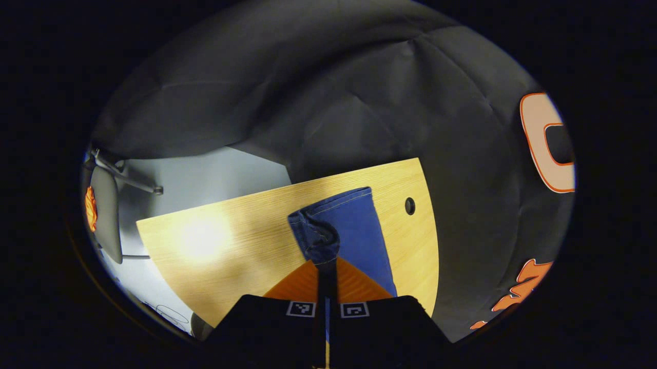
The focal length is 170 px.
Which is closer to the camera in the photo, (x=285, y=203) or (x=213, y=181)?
(x=285, y=203)

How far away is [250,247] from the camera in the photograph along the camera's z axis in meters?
0.225

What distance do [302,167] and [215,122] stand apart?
1.906ft

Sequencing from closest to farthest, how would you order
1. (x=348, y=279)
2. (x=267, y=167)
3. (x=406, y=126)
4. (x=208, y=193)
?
(x=348, y=279)
(x=406, y=126)
(x=208, y=193)
(x=267, y=167)

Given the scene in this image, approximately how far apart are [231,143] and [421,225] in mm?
1056

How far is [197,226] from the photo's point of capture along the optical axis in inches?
7.45

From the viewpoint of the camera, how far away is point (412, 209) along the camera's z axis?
452 mm

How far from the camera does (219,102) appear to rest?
34.1cm

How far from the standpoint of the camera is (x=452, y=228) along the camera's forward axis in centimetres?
42.4

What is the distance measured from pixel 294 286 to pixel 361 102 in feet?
1.924

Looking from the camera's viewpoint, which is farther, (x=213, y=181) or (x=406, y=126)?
(x=213, y=181)

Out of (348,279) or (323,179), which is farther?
(323,179)

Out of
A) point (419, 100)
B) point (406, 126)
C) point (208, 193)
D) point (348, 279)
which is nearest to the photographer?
point (348, 279)

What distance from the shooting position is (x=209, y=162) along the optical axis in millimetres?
835

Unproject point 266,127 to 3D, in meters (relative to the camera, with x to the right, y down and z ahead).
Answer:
(-0.281, -0.311, 0.664)

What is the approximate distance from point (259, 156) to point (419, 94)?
957 millimetres

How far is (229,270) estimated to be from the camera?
198mm

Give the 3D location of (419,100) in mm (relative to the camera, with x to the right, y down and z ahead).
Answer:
(281, -308, 384)

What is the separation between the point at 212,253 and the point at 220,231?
0.045 meters

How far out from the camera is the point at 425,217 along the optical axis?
19.07 inches

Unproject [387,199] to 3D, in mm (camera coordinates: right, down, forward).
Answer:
(153, 35, 402)

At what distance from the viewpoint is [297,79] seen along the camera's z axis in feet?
1.207

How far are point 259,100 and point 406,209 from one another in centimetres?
59.4
